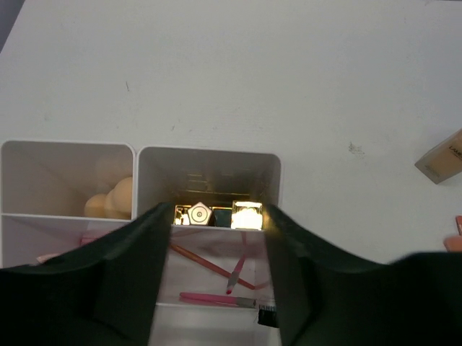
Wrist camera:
Which lateral side of the tan bottle, as seen in the photo, are the fingertips on?
Answer:
Left.
Which way, left or right, should the white organizer at pixel (208, 155) be dragged across the image to reach the tan bottle?
Answer:
Right.
Depth from the camera, the white organizer at pixel (208, 155) as reference: is the tan bottle farther or closer?
Answer:
Farther.
